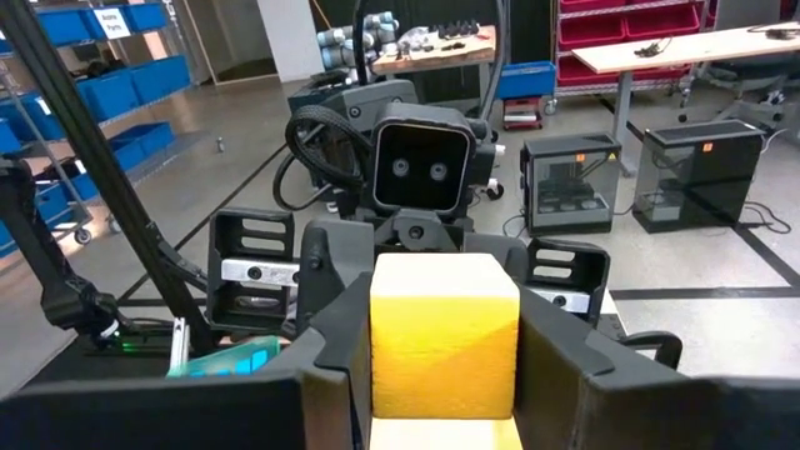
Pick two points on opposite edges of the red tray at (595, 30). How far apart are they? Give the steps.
Real span ≈ 52.7 cm
Edges: (560, 35), (623, 27)
Span in pixels = √((623 − 560)² + (35 − 27)²) = 64 px
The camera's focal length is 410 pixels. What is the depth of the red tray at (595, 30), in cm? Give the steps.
Distance = focal length × real span ÷ span in pixels = 410 × 52.7 ÷ 64 = 337.6 cm
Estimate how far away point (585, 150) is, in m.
2.06
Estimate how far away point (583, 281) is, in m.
0.20
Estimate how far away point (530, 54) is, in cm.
390.3
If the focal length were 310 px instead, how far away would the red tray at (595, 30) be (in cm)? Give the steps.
Distance = focal length × real span ÷ span in pixels = 310 × 52.7 ÷ 64 = 255.3 cm
